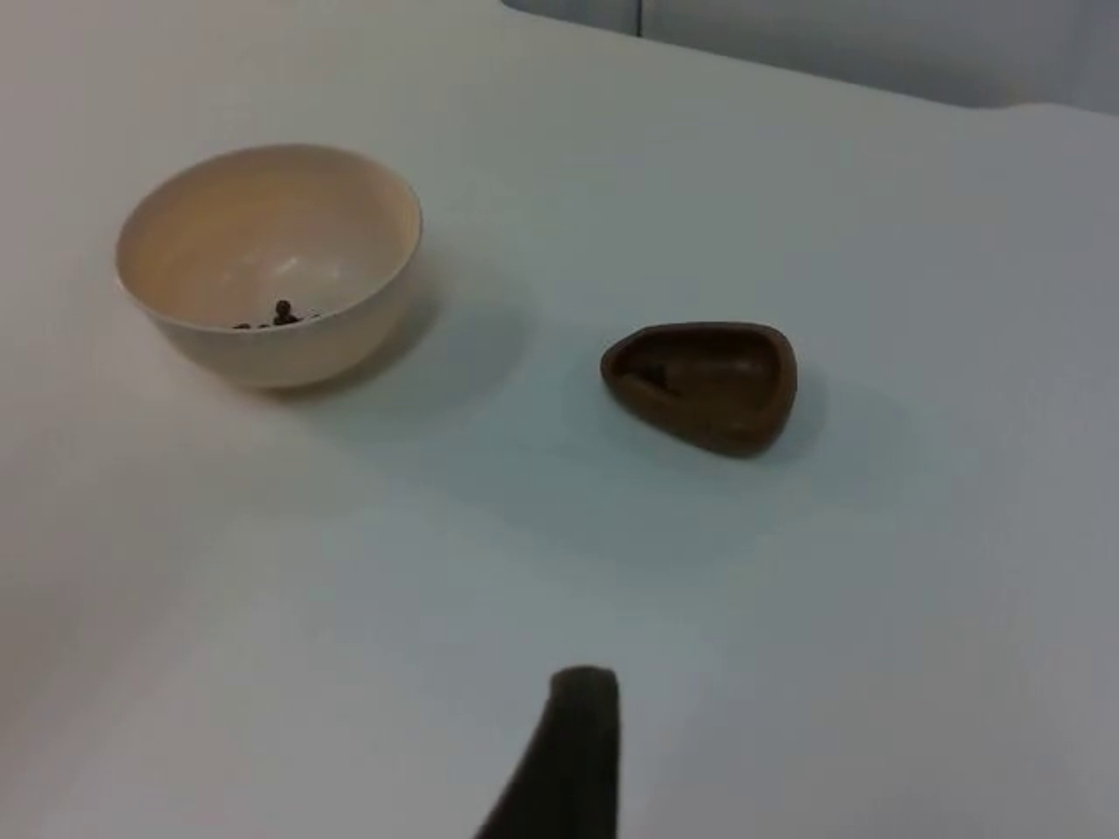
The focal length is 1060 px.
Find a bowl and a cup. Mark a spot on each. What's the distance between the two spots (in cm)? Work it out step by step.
Bowl: at (210, 235), depth: about 56.4 cm
Cup: at (703, 380), depth: about 52.4 cm
Difference across the image: about 26.6 cm
Depth difference = 56.4 - 52.4 = 4.0 cm
Distance = sqrt(difference across the image^2 + depth difference^2) = sqrt(26.6^2 + 4.0^2) = 26.9 cm
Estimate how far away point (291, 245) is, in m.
0.586
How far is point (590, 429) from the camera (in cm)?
51.7
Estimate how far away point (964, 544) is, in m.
0.466
